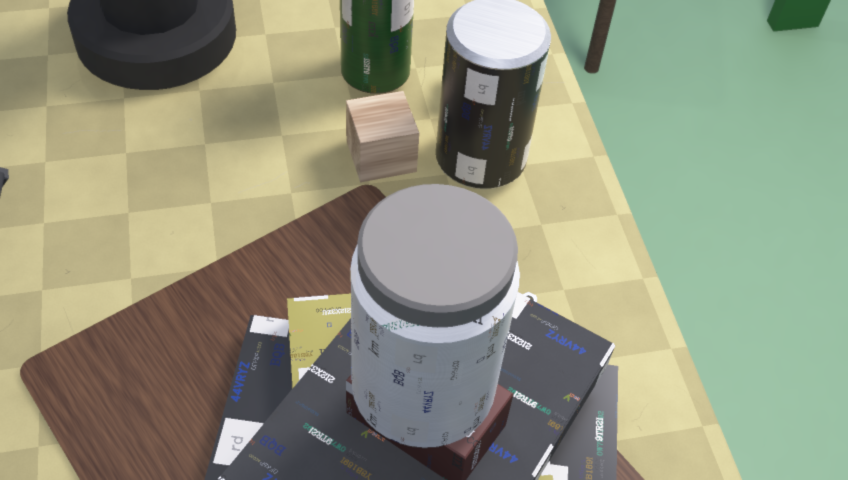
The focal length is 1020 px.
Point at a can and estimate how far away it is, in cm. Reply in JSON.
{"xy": [490, 91], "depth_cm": 63.9}
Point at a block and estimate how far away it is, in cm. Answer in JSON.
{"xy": [382, 136], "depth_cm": 68.8}
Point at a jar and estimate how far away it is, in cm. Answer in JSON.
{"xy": [431, 312], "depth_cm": 40.1}
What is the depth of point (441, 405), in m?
0.46
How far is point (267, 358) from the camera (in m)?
0.61
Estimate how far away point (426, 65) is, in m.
0.79
